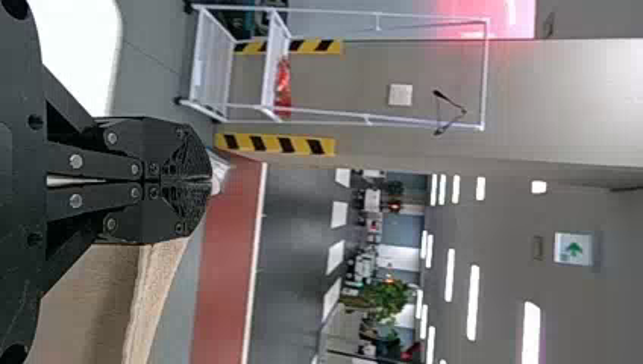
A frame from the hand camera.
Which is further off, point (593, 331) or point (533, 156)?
My answer is point (593, 331).
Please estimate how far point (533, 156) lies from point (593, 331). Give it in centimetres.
I get 171 cm.
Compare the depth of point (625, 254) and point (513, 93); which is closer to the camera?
Point (513, 93).
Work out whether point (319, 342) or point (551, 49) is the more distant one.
That would be point (319, 342).
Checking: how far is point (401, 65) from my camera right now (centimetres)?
Its depth is about 191 cm.
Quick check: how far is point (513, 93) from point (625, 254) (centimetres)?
Looks like 143 cm.
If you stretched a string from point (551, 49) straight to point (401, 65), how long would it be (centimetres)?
I get 78 cm.
